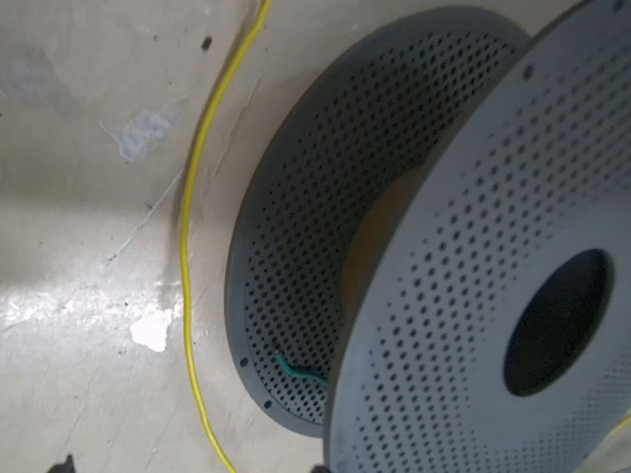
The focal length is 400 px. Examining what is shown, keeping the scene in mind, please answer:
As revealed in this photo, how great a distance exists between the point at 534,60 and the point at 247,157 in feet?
0.266

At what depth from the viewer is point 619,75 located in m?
0.134

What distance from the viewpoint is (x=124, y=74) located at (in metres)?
0.114

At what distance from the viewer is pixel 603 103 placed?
0.134 metres

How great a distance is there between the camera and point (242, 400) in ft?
0.605

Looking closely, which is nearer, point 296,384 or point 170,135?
point 170,135

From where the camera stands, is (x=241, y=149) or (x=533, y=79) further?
(x=241, y=149)

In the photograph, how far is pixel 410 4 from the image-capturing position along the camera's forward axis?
0.172 meters

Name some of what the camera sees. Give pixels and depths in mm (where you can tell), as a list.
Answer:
- yellow cable (183, 260)
- perforated spool (542, 161): 127 mm

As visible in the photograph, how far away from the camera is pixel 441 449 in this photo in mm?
151

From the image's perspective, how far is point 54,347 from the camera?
0.401 feet

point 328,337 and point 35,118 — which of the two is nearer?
point 35,118

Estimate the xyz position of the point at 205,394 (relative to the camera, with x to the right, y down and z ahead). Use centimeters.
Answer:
(-4.8, 6.6, 17.0)

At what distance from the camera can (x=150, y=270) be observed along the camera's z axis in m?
0.137

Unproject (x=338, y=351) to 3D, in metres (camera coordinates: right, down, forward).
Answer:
(0.005, 0.027, 0.108)

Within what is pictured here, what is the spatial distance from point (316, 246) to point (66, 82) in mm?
112

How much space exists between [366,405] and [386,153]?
4.01 inches

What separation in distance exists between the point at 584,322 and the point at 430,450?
85 mm
